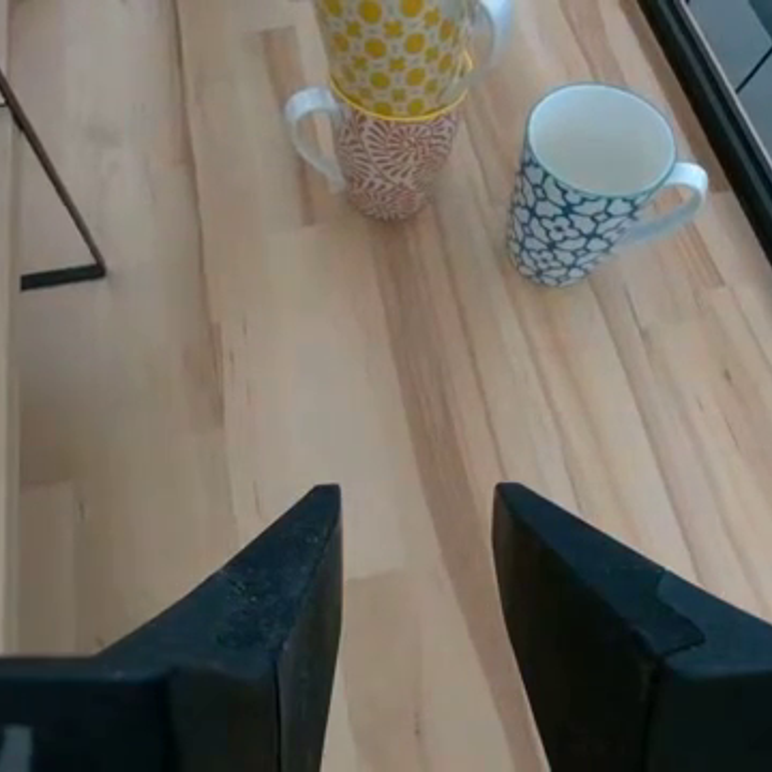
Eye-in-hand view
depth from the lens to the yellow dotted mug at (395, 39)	352 mm
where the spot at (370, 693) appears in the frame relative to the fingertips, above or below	below
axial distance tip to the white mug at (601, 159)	337 mm
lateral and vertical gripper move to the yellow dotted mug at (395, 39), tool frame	right: 6 mm and up: 100 mm
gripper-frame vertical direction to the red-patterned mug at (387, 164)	up
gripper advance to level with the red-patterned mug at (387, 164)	359 mm
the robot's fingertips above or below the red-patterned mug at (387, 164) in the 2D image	below
